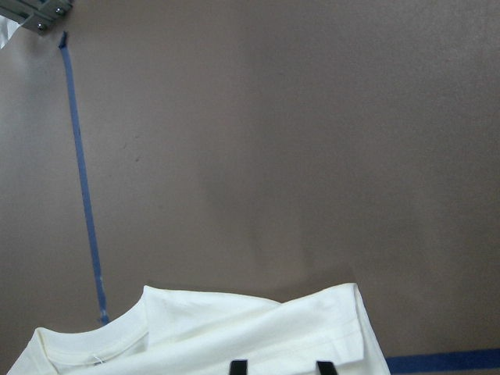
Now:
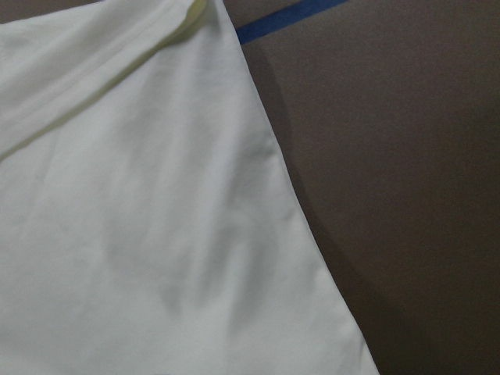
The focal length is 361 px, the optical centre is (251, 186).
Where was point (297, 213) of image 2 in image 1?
out of view
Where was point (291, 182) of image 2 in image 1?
out of view
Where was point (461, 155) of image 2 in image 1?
out of view
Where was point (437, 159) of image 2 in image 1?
out of view
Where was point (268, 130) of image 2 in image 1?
out of view
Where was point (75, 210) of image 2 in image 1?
out of view
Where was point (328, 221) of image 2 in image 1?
out of view
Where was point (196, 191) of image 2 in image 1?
out of view
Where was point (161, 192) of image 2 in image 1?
out of view
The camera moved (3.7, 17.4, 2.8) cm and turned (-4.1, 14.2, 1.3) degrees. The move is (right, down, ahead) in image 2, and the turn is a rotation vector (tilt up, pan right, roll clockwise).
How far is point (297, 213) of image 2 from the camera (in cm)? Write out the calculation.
Match in image 1: out of view, so can't triangulate
Depth ~ 19.3 cm
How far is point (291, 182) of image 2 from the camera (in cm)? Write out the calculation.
Match in image 1: out of view, so can't triangulate
Depth ~ 19.7 cm
